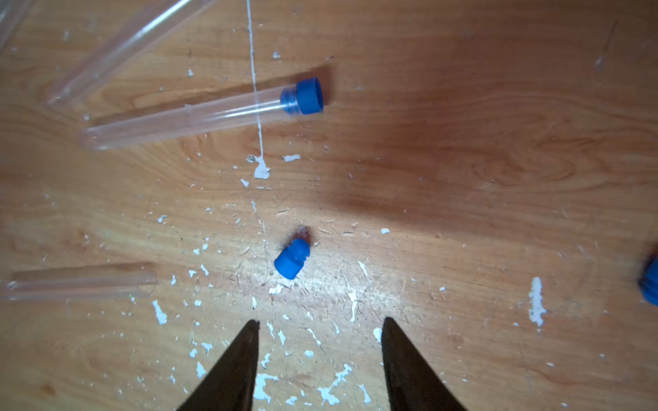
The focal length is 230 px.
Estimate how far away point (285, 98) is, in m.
0.123
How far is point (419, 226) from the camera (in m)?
0.134
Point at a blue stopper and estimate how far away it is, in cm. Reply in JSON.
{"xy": [289, 263], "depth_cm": 13.6}
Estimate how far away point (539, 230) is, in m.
0.123
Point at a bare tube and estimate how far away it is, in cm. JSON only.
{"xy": [151, 24], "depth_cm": 13.8}
